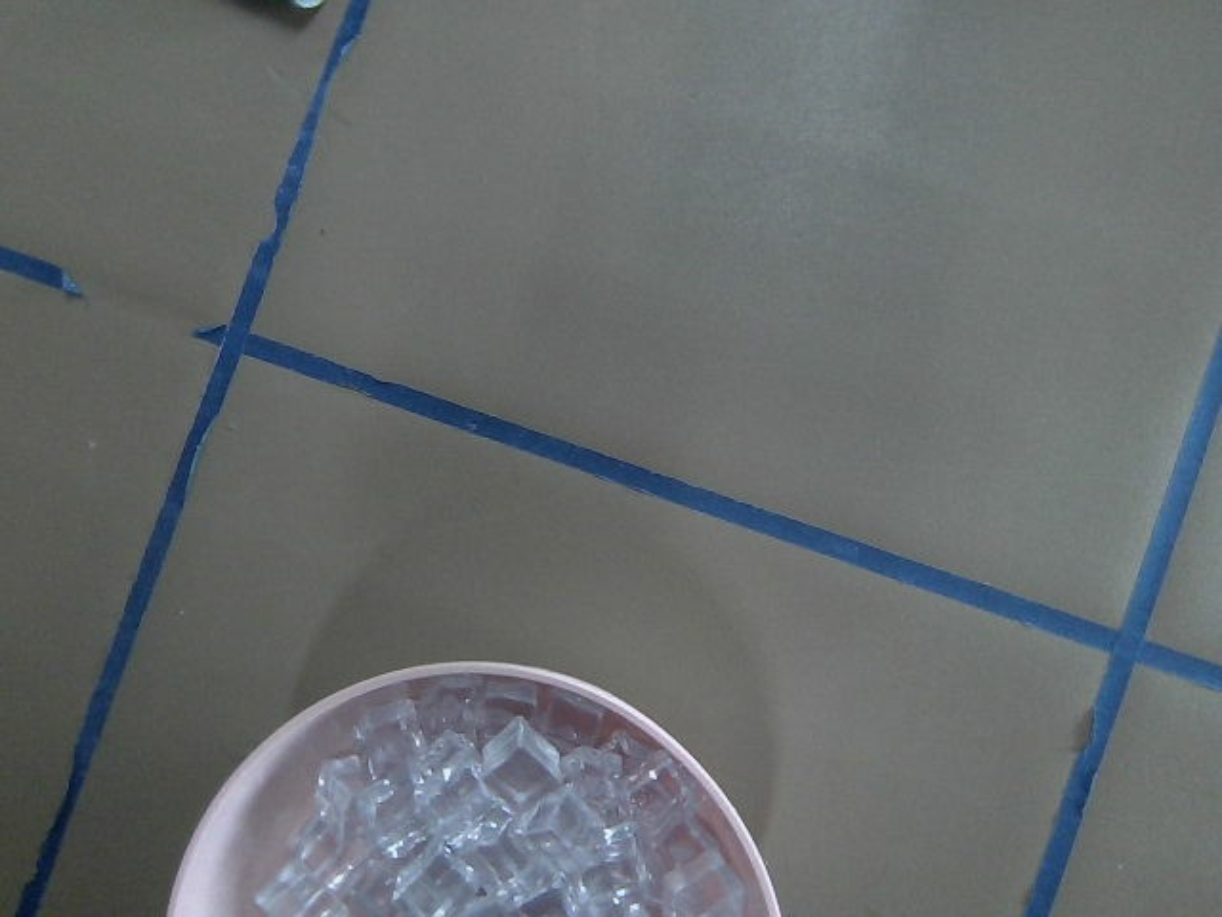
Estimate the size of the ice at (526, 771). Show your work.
True size ≈ 2.7 cm
Opposite edges: (493, 738), (547, 792)
Apparent size = √((547 - 493)² + (792 - 738)²) = 76 px
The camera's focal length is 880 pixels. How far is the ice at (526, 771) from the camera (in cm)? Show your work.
Depth = focal length · true size / apparent size = 880 · 2.7 / 76 = 31.3 cm
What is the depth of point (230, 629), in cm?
38.8
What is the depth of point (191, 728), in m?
0.386
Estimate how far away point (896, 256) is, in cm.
37.9
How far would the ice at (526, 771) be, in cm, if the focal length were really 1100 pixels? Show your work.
Depth = focal length · true size / apparent size = 1100 · 2.7 / 76 = 39.1 cm
